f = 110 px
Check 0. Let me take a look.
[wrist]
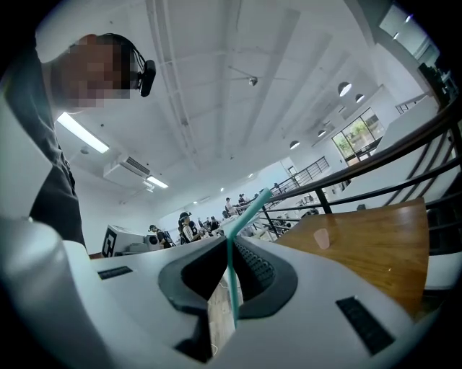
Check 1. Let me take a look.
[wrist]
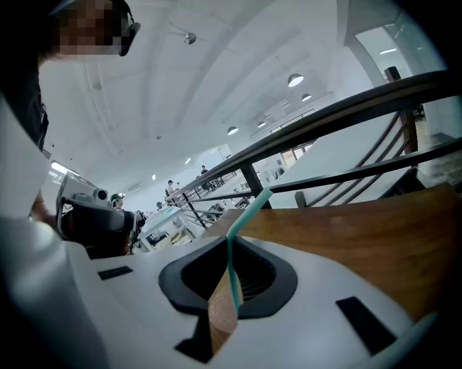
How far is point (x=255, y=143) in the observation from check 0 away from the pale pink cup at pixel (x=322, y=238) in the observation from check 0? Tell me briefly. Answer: 5.45 m
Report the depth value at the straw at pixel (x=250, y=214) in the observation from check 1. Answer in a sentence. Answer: That's 0.10 m.
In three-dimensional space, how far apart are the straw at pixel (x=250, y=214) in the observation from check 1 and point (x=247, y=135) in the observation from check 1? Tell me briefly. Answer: Somewhere around 6.81 m.
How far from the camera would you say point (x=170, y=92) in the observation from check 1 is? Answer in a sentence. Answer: That's 2.32 m.
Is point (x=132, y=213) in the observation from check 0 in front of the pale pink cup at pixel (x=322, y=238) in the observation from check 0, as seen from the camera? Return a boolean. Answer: False
